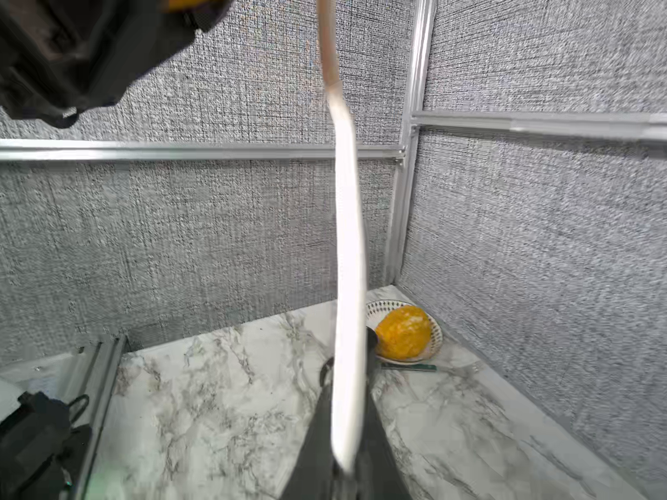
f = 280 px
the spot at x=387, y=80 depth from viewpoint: 71.4cm
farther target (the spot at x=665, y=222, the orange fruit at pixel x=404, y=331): the orange fruit at pixel x=404, y=331
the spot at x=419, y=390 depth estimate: 55.1cm
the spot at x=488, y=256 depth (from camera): 64.1cm
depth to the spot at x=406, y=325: 60.5cm
